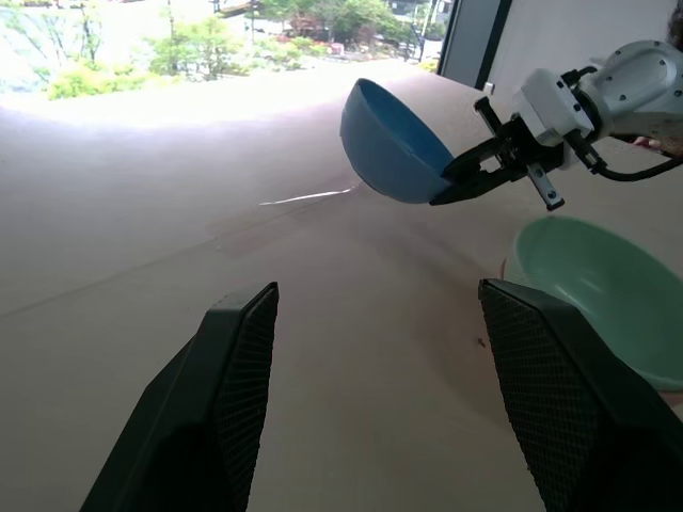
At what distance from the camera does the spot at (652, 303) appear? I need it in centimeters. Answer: 28.3 cm
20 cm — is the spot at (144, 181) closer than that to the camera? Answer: no
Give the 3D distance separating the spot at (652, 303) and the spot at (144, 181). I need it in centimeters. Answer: 44.4 cm
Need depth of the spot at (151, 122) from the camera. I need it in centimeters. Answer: 53.5 cm
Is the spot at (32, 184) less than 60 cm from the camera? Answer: yes
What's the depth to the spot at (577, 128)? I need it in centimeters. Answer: 27.4 cm
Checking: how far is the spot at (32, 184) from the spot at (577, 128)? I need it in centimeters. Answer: 46.7 cm
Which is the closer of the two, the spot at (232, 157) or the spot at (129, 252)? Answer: the spot at (129, 252)
